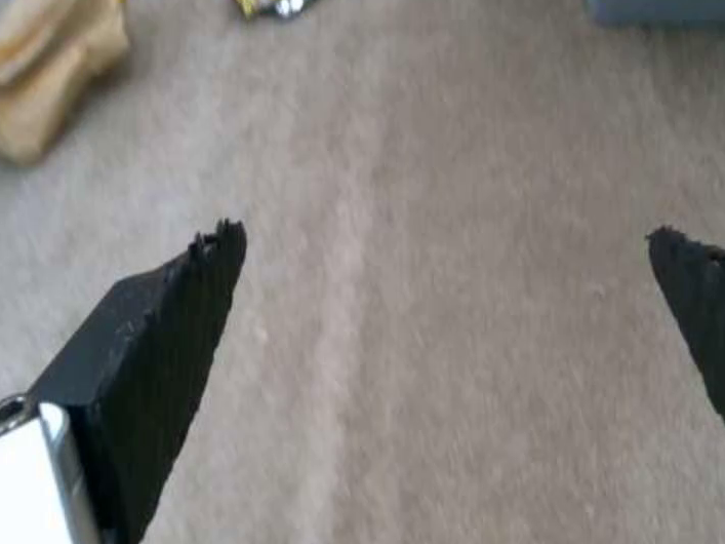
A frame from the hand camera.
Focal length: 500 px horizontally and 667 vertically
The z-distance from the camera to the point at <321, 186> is 41.7 centimeters.
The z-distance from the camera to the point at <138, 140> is 46.6 centimeters.
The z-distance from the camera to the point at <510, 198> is 38.8 centimeters.
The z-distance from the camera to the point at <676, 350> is 31.8 centimeters.
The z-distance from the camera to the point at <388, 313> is 35.9 centimeters.
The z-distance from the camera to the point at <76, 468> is 6.8 centimeters.
